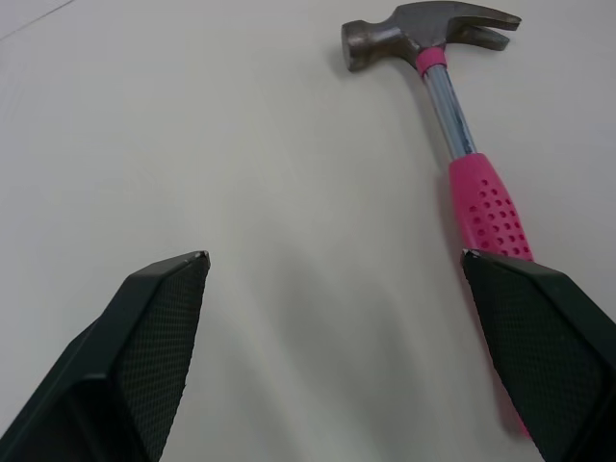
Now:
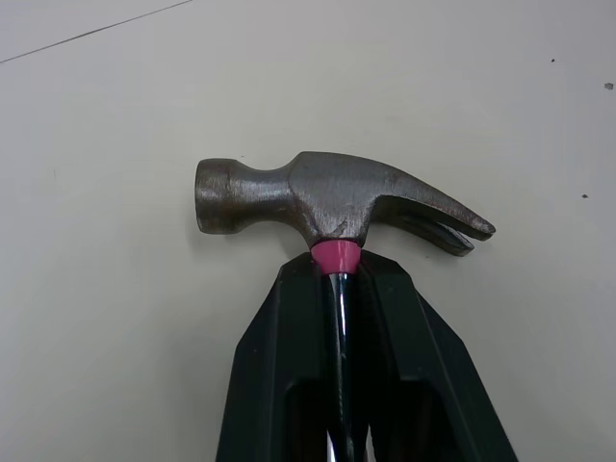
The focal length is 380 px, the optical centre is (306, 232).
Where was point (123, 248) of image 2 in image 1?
[293, 77]
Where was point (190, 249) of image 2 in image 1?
[338, 70]
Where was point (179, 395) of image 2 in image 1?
[356, 142]
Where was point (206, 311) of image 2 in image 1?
[359, 100]
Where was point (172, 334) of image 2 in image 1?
[342, 115]
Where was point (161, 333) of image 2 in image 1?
[334, 116]
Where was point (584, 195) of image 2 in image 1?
out of view
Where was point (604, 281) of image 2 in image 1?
[605, 45]
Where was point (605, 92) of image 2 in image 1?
out of view
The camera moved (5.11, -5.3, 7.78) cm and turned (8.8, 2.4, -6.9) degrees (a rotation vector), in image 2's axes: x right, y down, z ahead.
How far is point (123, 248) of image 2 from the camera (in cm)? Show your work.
Same point in image 1: (293, 77)
Lens distortion: small
Corrected for the turn = (293, 77) rotated by (-8.8, -2.4, 6.9) degrees = (293, 140)
Parallax in x = 293 - 123 = 170 px
Pixels from centre = 293 - 306 = -13 px
Depth = (focal length · move right - pixels from centre · move ahead) / parallax = (380 · 5.11 - (-13) · 7.78) / 170 = (1941.8 - (-101.14)) / 170 = 2042.94 / 170 = 12.0 cm
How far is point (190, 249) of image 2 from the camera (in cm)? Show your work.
Same point in image 1: (338, 70)
Lens distortion: small
Corrected for the turn = (338, 70) rotated by (-8.8, -2.4, 6.9) degrees = (336, 139)
Parallax in x = 336 - 190 = 146 px
Pixels from centre = 336 - 306 = 30 px
Depth = (focal length · move right - pixels from centre · move ahead) / parallax = (380 · 5.11 - 30 · 7.78) / 146 = (1941.8 - 233.4) / 146 = 1708.4 / 146 = 11.7 cm
